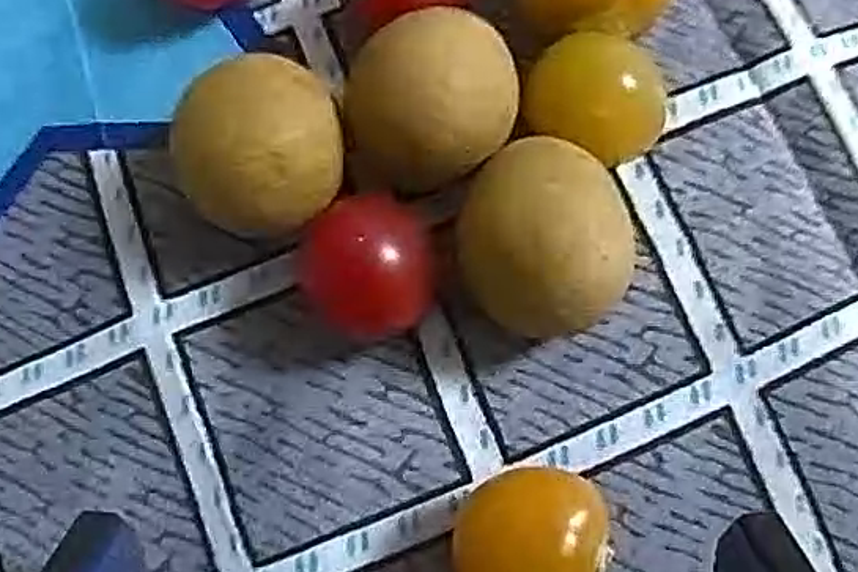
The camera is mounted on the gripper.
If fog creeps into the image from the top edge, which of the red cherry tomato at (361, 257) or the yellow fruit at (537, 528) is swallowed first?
the red cherry tomato

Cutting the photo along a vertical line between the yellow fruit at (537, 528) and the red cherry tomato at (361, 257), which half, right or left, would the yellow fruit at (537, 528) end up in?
right

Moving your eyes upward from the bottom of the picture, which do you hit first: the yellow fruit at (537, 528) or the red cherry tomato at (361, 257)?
the yellow fruit

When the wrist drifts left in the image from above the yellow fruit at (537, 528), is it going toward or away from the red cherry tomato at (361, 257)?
toward

